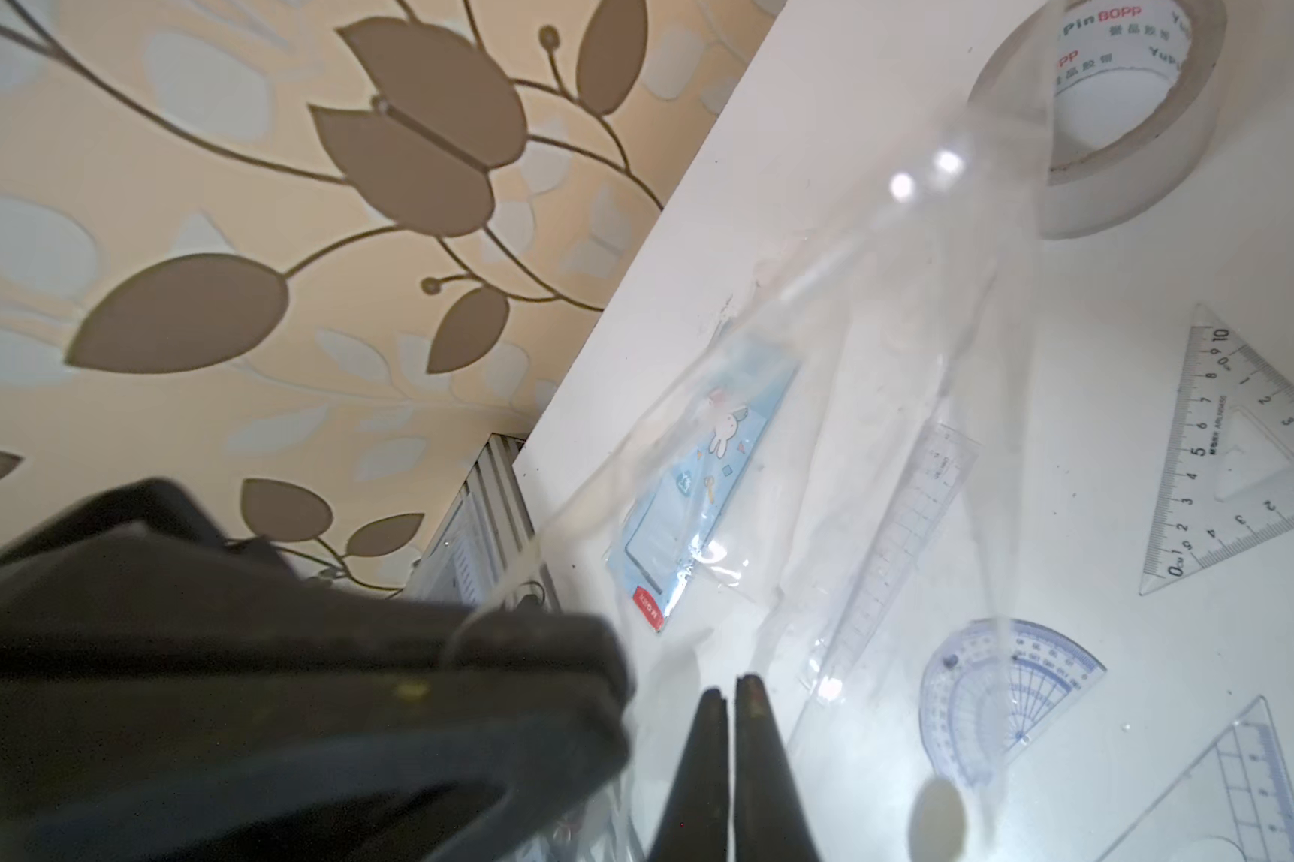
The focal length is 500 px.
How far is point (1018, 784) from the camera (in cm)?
21.9
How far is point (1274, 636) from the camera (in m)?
0.181
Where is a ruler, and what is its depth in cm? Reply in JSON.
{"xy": [1262, 461], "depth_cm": 19.2}
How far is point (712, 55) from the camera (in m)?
0.510
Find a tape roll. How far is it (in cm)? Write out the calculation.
Location: (1141, 41)
Edges: (1055, 106), (1214, 119)
Apparent size = √((1214 - 1055)² + (119 - 106)²) = 160 px
Real size ≈ 7.2 cm
Distance from the camera = focal length · real size / apparent size = 500 · 7.2 / 160 = 22.5 cm
